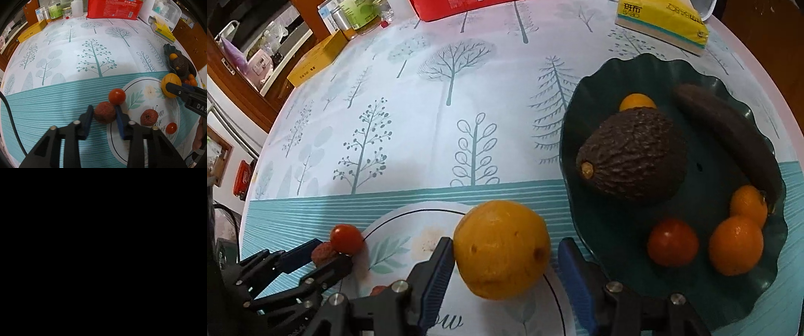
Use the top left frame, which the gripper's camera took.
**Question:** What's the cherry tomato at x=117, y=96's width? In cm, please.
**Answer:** About 2.7 cm.

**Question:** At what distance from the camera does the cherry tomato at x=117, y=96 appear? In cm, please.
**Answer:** About 11.2 cm.

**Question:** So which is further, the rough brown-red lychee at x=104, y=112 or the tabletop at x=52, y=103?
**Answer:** The tabletop.

